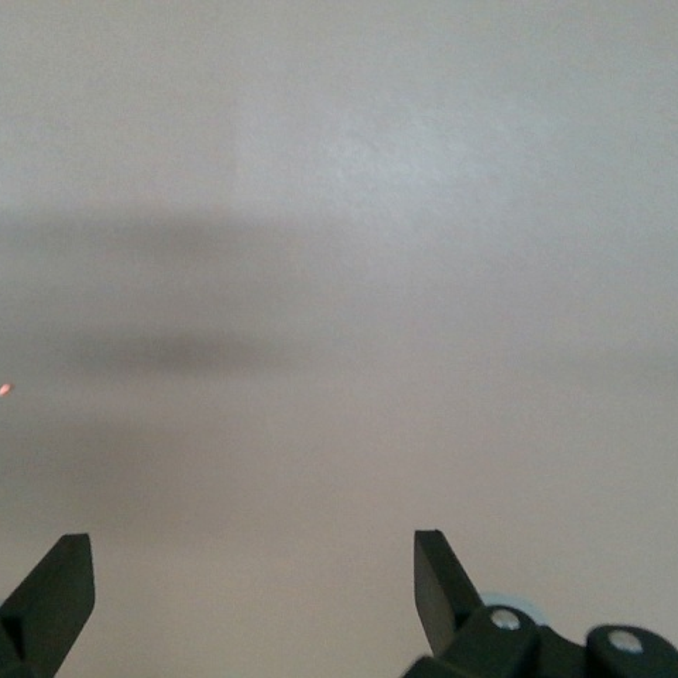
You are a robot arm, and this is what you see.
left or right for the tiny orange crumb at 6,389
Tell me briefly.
For the tiny orange crumb at 6,389, it's left.
